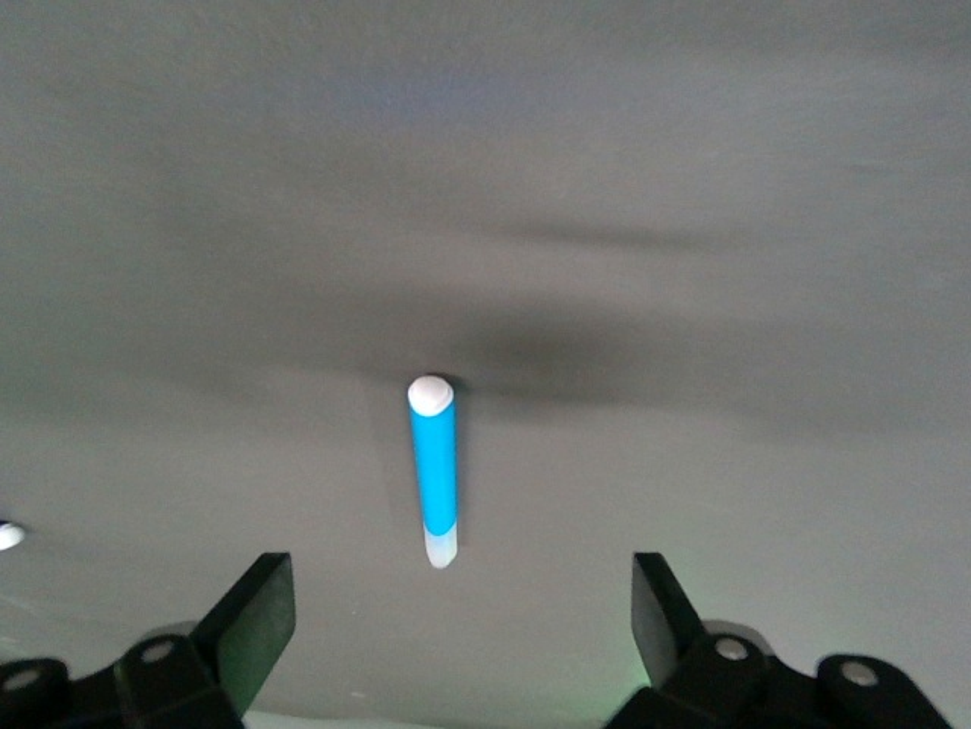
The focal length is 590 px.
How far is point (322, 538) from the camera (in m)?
0.305
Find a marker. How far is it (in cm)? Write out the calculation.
Position in the image: (434, 473)
Endpoints: (418, 474), (457, 469)
Span in pixels = sqrt((457 - 418)^2 + (474 - 469)^2) = 39 px
Physical span ≈ 1.5 cm
Distance = focal length * physical span / span in pixels = 590 * 1.5 / 39 = 22.7 cm
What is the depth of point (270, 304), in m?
0.180
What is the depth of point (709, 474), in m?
0.224
